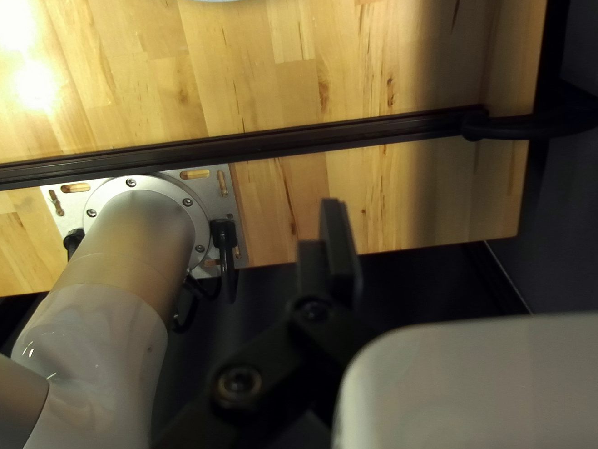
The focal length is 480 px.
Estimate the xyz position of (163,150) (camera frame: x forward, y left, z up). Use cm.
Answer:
(44.7, 12.7, 6.9)

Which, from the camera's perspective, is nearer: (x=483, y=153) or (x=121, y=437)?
(x=121, y=437)

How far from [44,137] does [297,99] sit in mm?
238

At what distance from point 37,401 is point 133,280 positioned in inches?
4.69

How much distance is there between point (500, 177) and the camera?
18.93 inches

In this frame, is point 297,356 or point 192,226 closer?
point 297,356

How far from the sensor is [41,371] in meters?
0.255

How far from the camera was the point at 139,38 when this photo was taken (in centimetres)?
40.0

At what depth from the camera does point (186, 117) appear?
0.436 meters

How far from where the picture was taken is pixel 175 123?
0.438 m

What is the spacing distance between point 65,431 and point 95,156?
0.914 feet

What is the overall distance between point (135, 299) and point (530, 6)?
0.384 metres

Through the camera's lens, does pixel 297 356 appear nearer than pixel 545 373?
No

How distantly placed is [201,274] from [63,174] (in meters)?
0.169

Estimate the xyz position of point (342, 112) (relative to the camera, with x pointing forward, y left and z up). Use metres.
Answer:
(0.437, -0.039, 0.102)

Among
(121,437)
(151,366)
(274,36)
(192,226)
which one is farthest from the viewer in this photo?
(192,226)

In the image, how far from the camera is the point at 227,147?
1.451 feet

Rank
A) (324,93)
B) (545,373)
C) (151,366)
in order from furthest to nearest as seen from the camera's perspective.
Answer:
(324,93) → (151,366) → (545,373)

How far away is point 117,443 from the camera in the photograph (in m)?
0.259

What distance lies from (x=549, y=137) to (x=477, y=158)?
2.82 inches

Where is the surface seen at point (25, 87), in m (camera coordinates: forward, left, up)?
(0.417, 0.241, 0.121)

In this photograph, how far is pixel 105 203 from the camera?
0.464 m

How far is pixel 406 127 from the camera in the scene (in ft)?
1.443
